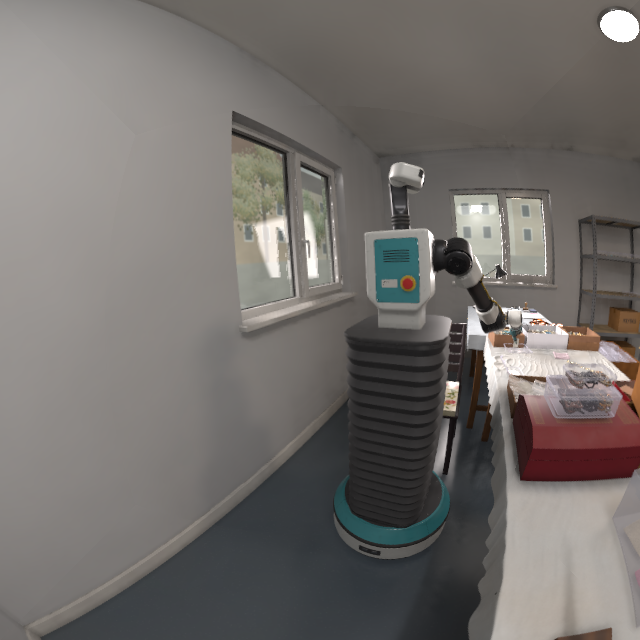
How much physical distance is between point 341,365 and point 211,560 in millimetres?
1815

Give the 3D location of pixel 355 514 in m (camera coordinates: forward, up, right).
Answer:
(0.926, -0.805, 0.147)

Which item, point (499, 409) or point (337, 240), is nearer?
point (499, 409)

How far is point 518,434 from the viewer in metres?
0.561

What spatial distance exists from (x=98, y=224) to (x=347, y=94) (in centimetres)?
208.5

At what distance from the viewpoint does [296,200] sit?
1.806 meters

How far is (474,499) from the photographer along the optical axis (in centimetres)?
110.7

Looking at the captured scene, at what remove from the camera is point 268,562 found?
886 millimetres

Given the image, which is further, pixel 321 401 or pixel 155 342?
pixel 321 401

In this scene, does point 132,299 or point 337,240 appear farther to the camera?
point 337,240

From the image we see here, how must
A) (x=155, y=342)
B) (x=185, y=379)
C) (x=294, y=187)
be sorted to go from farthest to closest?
(x=294, y=187) > (x=185, y=379) > (x=155, y=342)

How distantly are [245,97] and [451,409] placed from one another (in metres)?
2.099

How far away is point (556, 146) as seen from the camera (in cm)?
190.6

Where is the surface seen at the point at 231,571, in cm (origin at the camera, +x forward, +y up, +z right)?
(81.4, -113.5, -39.9)

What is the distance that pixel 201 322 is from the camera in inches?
43.96

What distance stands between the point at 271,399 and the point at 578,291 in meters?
3.609

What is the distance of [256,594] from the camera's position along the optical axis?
70.6 cm

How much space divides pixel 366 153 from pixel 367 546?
3.518m

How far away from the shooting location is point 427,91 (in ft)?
5.117

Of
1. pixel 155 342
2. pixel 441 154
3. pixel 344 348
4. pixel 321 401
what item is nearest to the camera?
pixel 155 342

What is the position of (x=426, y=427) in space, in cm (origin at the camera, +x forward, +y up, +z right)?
(73.9, -32.5, 32.2)

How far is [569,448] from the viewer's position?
0.369 m

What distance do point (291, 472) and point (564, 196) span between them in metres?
4.016
